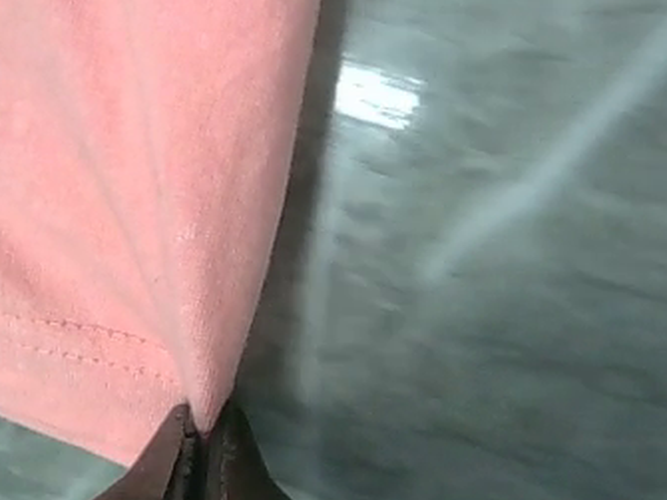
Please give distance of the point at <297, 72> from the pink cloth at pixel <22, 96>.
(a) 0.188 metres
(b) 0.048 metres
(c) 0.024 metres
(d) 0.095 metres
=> b
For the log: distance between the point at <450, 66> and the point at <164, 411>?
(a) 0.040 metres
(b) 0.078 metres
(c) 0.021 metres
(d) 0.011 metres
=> b
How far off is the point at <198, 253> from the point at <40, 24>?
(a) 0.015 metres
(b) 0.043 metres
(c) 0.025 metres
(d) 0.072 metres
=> b
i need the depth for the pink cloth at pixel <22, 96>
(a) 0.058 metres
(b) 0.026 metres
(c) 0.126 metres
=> c
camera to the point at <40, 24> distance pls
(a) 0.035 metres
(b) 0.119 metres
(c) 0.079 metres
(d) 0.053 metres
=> b
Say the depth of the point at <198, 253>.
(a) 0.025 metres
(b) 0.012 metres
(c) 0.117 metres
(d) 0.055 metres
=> c
